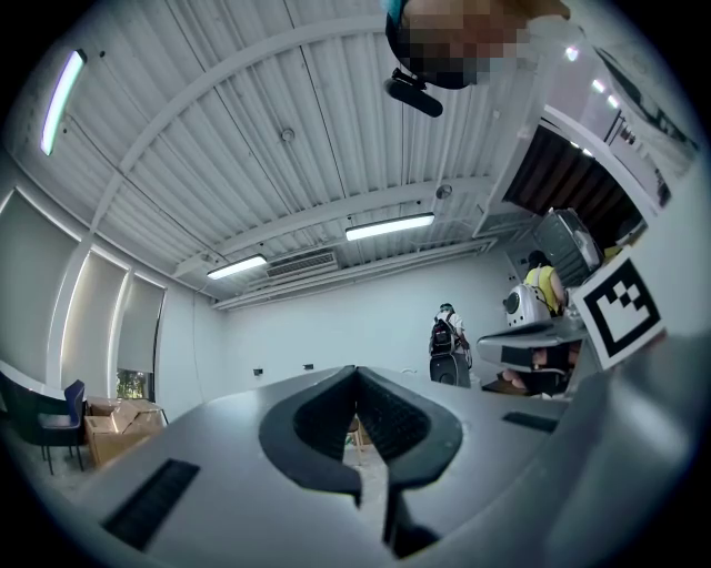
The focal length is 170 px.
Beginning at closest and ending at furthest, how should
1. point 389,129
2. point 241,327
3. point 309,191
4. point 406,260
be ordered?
1. point 389,129
2. point 309,191
3. point 406,260
4. point 241,327

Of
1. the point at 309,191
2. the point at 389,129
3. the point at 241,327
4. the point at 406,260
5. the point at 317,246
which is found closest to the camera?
the point at 389,129

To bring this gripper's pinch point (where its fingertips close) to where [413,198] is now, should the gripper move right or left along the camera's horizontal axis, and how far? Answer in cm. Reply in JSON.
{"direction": "right", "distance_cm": 73.0}

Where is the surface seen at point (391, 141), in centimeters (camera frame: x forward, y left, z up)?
(139.8, -38.3, 145.8)

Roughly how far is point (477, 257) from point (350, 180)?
3.038 metres

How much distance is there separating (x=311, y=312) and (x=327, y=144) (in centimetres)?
277.2

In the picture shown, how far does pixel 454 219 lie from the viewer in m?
2.343

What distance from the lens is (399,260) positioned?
2866 millimetres

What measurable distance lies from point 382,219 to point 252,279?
281.7cm

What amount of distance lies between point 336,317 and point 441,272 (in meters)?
2.255

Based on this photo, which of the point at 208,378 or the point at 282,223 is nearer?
the point at 282,223

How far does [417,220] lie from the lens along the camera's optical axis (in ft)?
6.604

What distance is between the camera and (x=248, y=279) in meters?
3.183

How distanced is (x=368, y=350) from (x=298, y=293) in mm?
1811

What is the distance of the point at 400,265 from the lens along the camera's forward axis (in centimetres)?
296.4

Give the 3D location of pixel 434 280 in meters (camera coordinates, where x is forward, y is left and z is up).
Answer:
(3.079, -1.568, 0.062)

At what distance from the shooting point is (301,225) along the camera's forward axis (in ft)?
6.635

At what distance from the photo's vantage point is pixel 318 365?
283.9 centimetres

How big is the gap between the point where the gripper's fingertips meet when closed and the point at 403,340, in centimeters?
295.8

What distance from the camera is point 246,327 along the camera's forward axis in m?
3.364

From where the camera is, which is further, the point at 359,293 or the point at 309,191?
the point at 359,293

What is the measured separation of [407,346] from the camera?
2.730 m

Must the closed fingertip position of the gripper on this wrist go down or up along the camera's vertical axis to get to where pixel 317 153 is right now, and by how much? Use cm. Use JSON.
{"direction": "up", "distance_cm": 136.2}

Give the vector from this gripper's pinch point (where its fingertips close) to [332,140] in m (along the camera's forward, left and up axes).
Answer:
(1.209, 0.214, 1.430)

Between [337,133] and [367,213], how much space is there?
1.143 meters

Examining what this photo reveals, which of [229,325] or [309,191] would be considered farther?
[229,325]

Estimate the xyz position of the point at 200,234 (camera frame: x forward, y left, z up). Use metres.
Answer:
(1.918, 2.267, 0.722)
